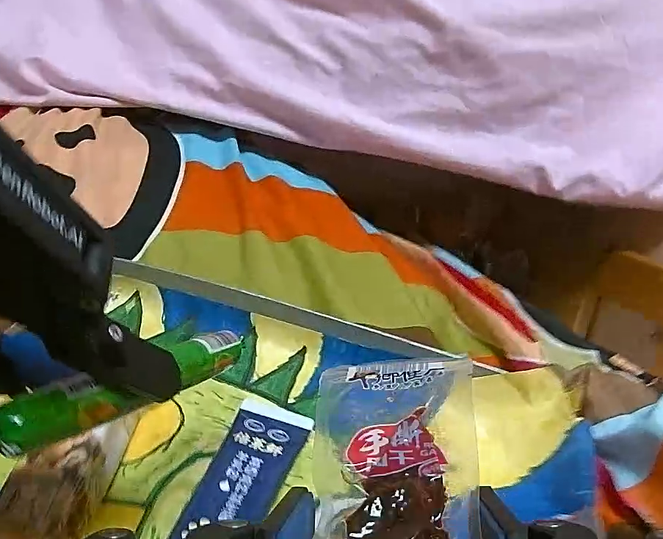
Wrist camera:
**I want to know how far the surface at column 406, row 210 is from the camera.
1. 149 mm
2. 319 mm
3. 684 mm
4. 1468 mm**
3. 684 mm

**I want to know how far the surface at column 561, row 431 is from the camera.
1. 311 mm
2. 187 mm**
1. 311 mm

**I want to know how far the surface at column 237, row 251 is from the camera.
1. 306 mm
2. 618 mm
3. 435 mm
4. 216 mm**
3. 435 mm

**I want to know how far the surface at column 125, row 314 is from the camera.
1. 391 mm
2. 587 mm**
1. 391 mm

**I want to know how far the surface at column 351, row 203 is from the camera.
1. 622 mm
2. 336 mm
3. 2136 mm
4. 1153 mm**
1. 622 mm

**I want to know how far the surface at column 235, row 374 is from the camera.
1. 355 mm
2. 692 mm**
1. 355 mm

